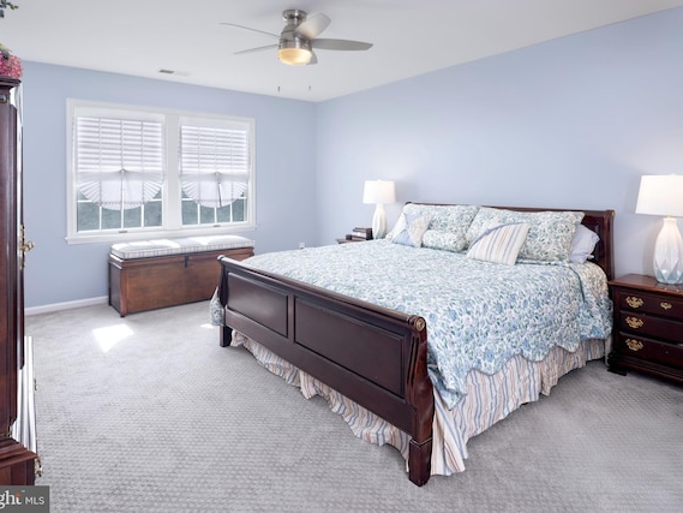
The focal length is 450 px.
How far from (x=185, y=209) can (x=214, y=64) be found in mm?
1933

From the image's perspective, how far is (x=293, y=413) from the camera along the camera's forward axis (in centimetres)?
271

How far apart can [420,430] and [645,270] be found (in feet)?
8.26

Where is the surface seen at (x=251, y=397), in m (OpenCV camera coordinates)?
(-0.58, 0.91, 2.93)

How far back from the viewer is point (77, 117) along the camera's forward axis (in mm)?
4859

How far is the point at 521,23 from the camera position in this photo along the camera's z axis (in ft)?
11.2

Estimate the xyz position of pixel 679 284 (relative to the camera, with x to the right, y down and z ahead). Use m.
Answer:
(2.33, 0.19, 3.05)

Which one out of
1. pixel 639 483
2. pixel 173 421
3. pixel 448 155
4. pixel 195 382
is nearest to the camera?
pixel 639 483

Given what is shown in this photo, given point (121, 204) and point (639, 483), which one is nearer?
point (639, 483)

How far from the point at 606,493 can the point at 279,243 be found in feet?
17.2

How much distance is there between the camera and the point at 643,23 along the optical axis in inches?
130

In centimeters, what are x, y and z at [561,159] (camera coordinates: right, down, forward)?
(190, -84, 387)

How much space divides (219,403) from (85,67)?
3.98m

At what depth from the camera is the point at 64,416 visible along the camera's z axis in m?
2.67

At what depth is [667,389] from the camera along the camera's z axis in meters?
2.96

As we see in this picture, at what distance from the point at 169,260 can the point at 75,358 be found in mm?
1613

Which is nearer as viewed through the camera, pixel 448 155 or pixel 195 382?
pixel 195 382

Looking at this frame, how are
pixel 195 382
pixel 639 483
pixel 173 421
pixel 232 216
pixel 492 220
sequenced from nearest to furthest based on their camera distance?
pixel 639 483, pixel 173 421, pixel 195 382, pixel 492 220, pixel 232 216

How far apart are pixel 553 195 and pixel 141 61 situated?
4158 millimetres

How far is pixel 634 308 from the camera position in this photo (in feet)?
10.1

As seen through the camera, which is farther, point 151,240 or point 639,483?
point 151,240

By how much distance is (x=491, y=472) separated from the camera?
2121mm

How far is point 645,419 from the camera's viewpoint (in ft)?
8.49
